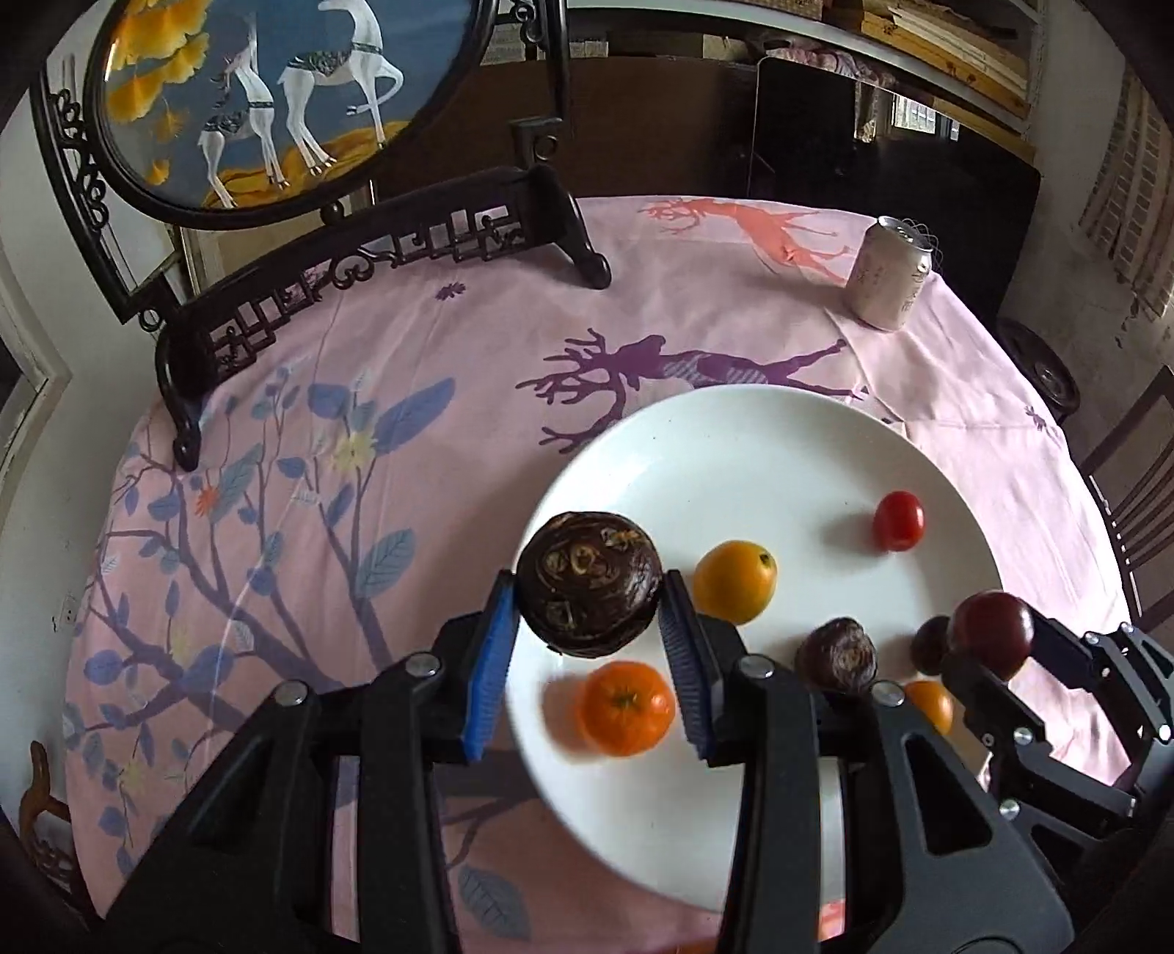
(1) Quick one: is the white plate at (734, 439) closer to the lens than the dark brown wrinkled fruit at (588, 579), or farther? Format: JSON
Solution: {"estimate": "farther"}
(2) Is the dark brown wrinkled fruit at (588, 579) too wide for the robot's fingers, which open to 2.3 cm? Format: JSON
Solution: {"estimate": true}
